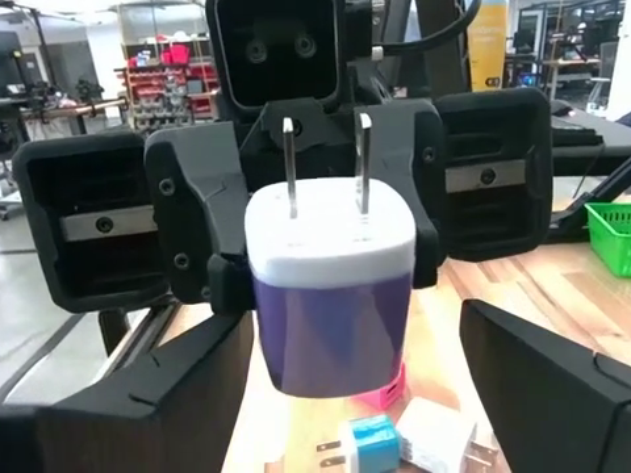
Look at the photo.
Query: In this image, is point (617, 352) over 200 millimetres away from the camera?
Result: Yes
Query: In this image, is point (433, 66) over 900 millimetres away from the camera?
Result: No
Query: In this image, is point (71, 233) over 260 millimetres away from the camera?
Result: No
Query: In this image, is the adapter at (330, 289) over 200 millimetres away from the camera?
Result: No
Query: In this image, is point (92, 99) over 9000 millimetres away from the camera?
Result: No
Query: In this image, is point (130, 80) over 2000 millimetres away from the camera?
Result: Yes
